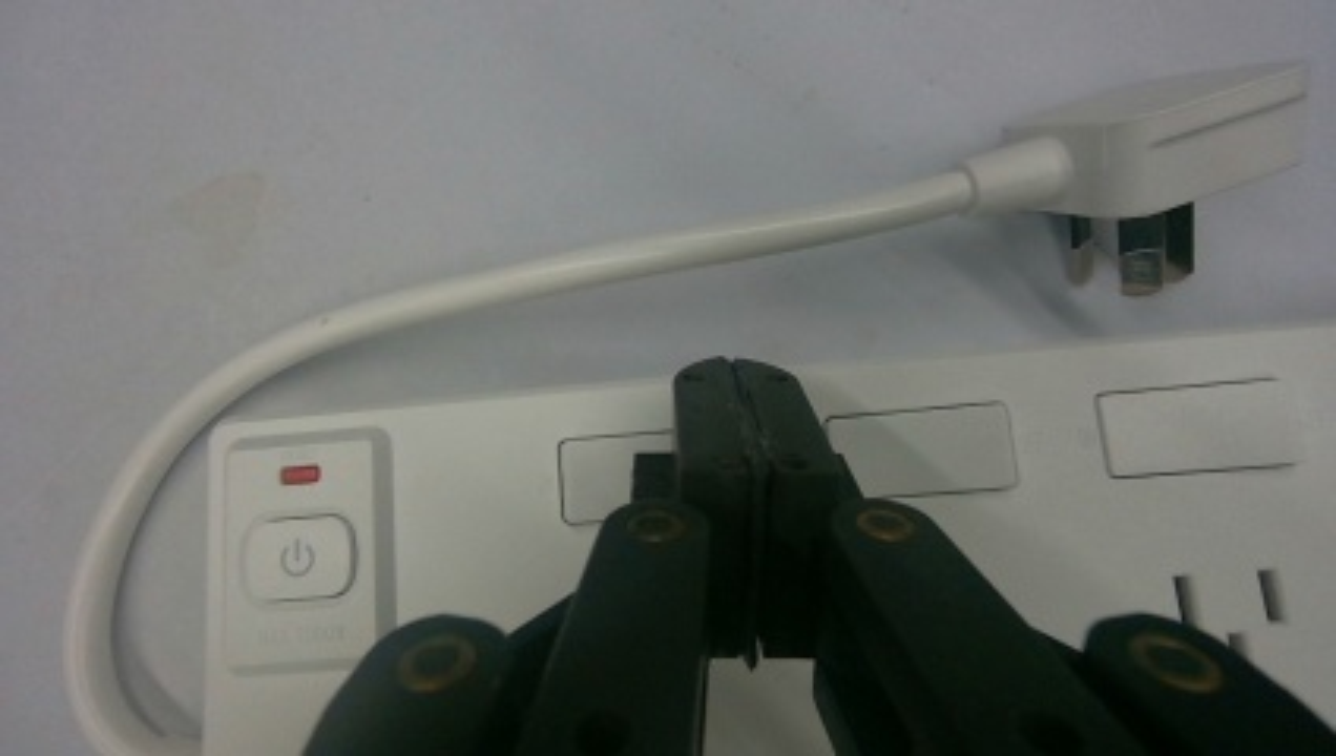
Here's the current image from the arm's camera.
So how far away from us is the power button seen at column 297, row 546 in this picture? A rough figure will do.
0.11 metres
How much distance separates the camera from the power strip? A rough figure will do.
0.11 metres
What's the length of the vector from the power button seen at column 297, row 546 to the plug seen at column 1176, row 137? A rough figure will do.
0.15 metres
